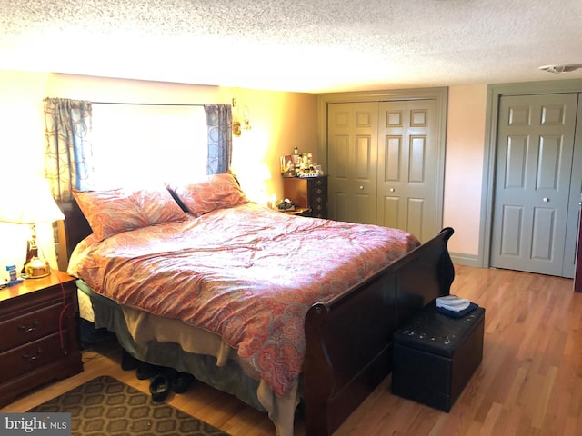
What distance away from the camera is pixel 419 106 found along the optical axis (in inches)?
210

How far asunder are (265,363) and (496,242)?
3748mm

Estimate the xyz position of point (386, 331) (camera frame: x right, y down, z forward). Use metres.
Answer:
(0.57, 0.68, 2.86)

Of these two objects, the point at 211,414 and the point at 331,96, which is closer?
the point at 211,414

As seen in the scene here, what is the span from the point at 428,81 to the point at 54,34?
336cm

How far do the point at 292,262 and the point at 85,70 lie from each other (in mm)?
1988

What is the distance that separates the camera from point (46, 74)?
3.38 m

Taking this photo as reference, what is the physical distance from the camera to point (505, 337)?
3514 millimetres

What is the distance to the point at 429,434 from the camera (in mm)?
2457

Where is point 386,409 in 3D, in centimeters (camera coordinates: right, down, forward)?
(53, 107, 268)

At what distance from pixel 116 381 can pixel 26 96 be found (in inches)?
79.3

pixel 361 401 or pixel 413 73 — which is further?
pixel 413 73

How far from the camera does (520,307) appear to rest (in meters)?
4.07

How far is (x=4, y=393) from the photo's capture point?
2.76 m

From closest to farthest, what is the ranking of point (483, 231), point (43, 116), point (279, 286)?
point (279, 286), point (43, 116), point (483, 231)

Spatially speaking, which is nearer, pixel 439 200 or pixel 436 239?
pixel 436 239

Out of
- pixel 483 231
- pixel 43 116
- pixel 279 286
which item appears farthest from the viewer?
pixel 483 231

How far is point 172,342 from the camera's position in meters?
2.82

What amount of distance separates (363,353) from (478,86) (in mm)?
3504

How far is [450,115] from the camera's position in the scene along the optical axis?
5172 millimetres

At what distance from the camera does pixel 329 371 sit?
225 centimetres

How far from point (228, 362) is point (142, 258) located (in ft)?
3.03

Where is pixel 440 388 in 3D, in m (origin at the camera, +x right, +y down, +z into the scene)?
(0.83, 0.94, 2.64)
